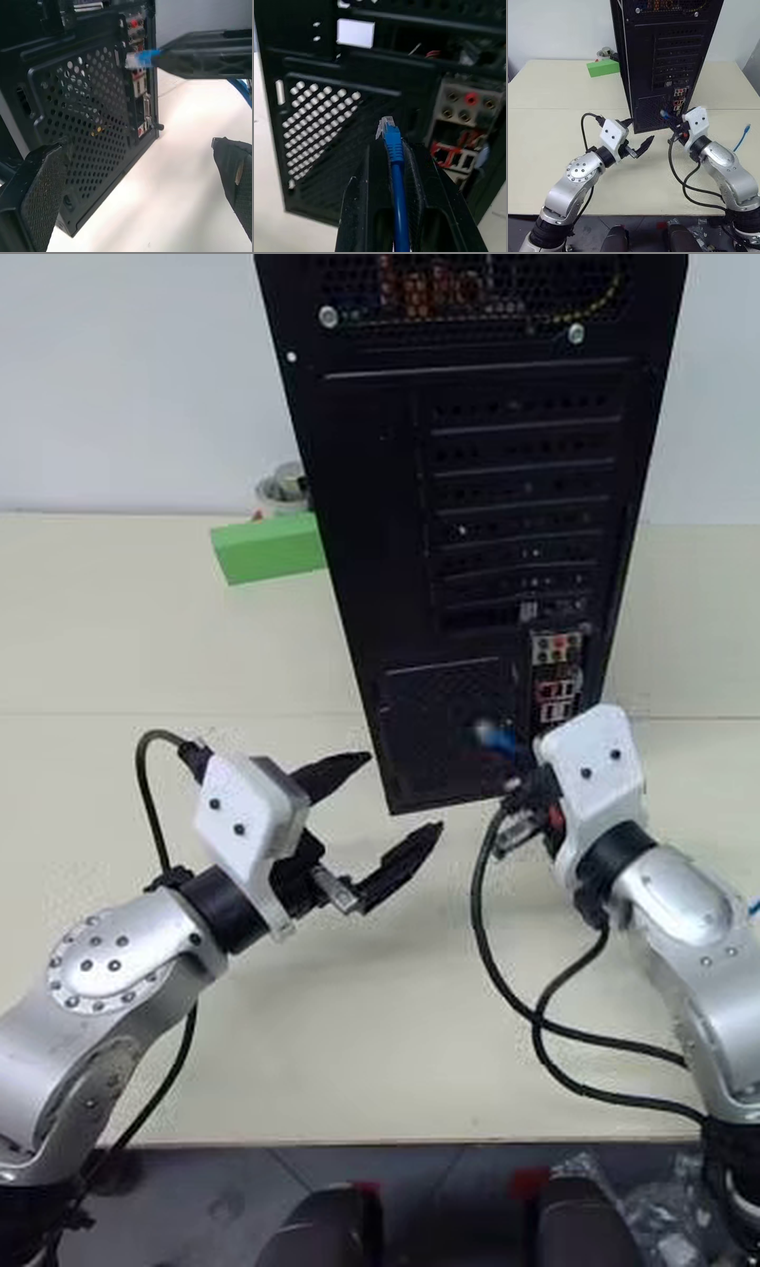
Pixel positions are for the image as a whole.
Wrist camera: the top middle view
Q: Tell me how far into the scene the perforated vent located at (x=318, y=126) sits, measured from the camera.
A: 0.163 m
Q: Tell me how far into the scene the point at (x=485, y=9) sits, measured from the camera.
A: 0.112 m
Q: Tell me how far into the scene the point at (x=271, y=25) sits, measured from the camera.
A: 0.133 m
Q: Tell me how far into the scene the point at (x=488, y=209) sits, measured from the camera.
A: 0.174 m
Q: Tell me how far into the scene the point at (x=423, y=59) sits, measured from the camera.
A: 0.127 m
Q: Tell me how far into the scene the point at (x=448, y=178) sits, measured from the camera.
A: 0.067 m
